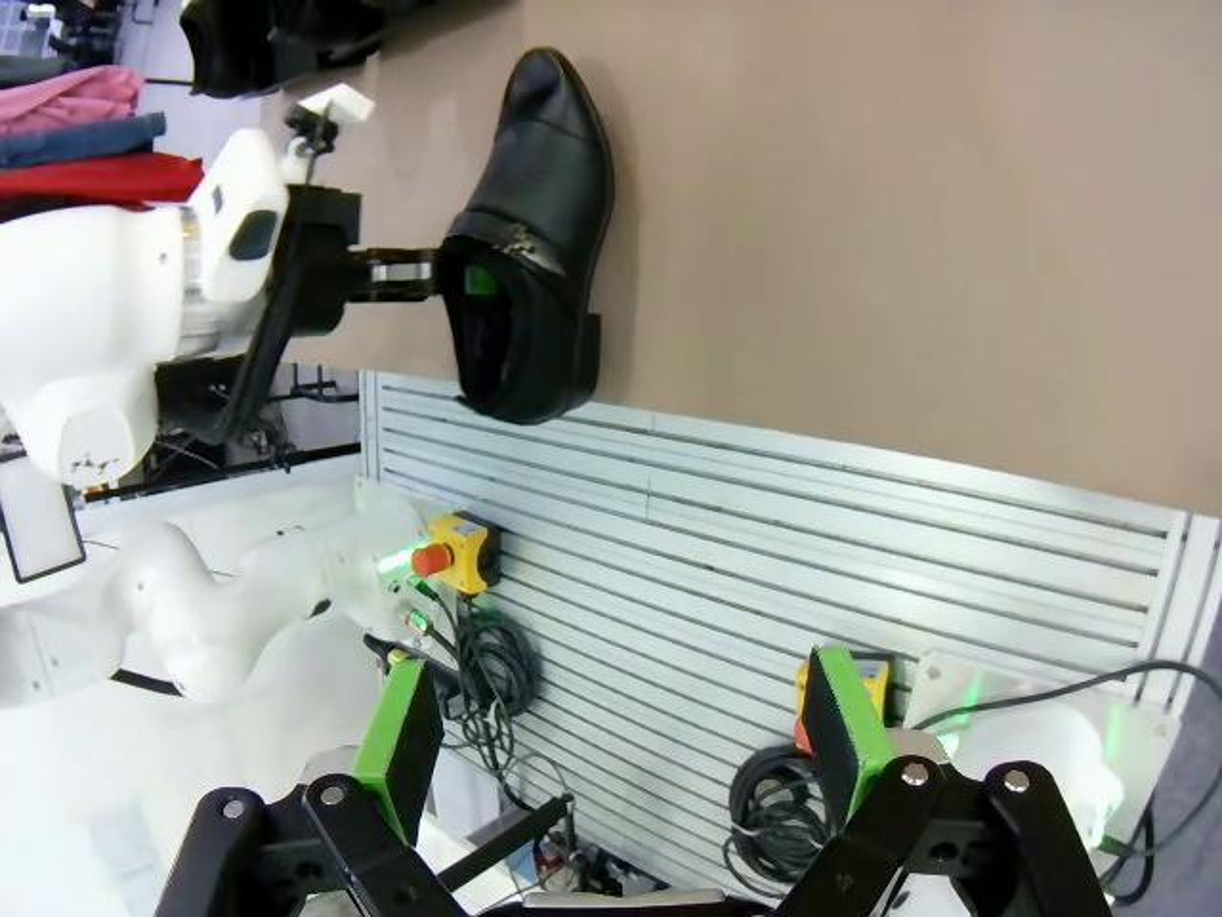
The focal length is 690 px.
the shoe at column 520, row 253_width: 4.1 inches
